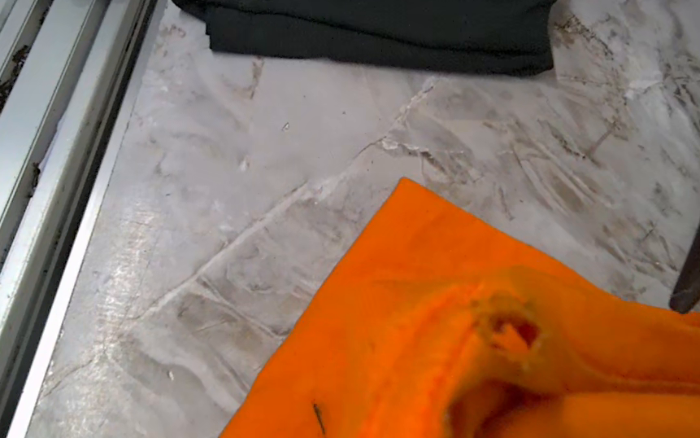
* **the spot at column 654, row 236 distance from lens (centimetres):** 28.4
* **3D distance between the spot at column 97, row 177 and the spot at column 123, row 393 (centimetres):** 10.3
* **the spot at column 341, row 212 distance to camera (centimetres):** 27.3
